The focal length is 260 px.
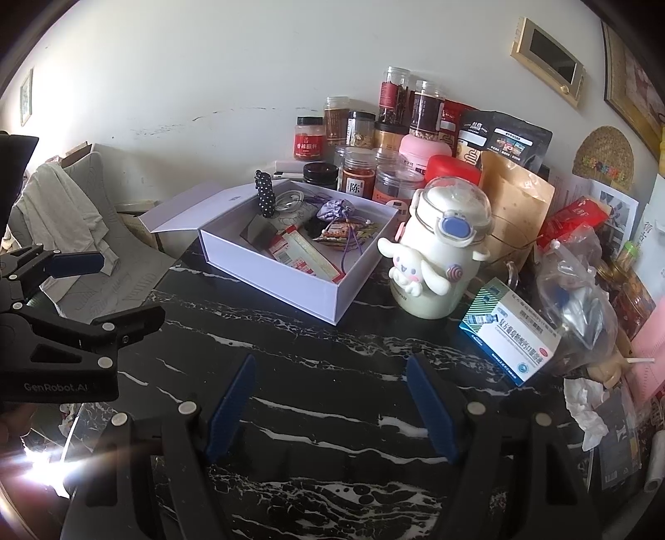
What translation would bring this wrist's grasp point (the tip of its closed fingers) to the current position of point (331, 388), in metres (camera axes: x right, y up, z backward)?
(-0.001, -0.063, -0.110)

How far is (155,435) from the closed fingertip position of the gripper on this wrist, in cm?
9.3

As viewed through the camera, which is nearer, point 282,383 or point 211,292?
point 282,383

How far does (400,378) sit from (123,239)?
983 mm

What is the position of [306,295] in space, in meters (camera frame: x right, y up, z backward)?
(-0.027, -0.010, -0.288)

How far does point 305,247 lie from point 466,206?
0.732 feet

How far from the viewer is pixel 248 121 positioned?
546mm

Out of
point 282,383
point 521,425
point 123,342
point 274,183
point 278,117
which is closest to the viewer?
point 521,425

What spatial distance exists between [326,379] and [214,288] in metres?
0.20

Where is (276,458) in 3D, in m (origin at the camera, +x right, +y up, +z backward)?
(-0.048, -0.150, -0.182)

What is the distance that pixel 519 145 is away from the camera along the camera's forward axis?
0.29m

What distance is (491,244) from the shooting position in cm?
36.5

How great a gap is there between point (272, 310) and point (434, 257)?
0.20m

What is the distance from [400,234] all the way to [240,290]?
0.704ft

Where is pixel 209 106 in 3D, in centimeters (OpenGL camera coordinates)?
(-33.6, 50.2, -51.8)

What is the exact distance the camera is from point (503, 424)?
0.211 ft

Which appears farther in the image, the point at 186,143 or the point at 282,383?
the point at 186,143

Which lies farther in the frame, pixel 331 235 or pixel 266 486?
pixel 331 235

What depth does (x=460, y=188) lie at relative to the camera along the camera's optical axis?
0.22 metres

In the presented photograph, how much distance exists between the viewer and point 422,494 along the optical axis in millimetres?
159

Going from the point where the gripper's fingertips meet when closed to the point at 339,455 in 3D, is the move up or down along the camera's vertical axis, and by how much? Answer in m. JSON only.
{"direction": "down", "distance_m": 0.112}

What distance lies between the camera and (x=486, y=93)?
1.265 feet

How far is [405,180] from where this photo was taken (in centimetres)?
38.2

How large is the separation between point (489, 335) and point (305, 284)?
0.751ft

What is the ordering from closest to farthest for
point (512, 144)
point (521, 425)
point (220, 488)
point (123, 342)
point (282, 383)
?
point (521, 425) → point (123, 342) → point (220, 488) → point (282, 383) → point (512, 144)

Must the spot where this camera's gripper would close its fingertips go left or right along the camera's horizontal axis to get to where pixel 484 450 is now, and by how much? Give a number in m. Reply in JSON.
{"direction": "right", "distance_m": 0.044}

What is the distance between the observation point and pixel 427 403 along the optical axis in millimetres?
89
